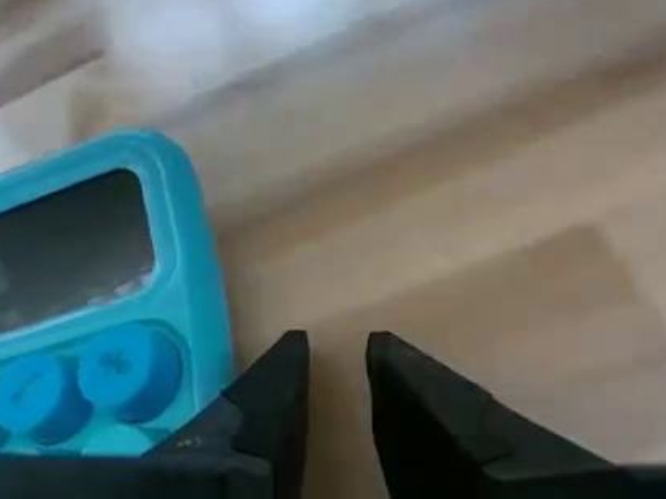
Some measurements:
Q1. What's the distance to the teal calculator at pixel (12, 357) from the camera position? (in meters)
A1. 0.099

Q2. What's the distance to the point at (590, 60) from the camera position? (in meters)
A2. 0.127

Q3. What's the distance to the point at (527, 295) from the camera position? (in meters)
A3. 0.106

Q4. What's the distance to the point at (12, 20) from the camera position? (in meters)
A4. 0.219

